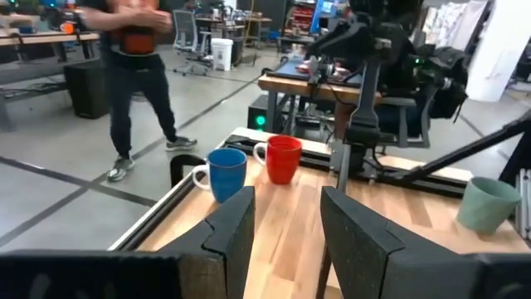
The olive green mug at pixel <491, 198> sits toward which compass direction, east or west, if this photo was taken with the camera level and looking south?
West
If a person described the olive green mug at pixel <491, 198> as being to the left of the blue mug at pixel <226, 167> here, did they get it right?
No
